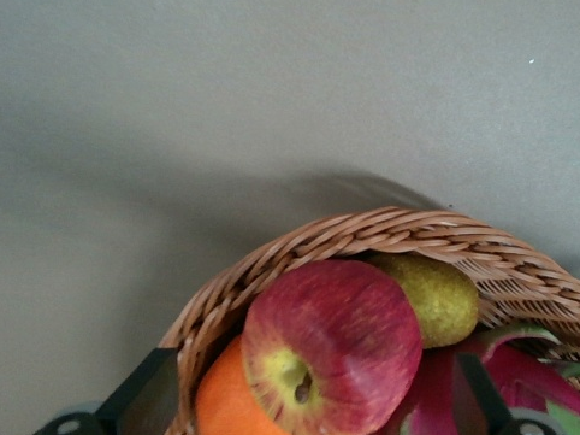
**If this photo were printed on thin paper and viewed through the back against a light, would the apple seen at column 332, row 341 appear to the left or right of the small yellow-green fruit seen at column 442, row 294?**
right

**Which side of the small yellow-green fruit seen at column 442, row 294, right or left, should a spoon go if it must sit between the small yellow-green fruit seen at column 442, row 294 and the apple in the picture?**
left

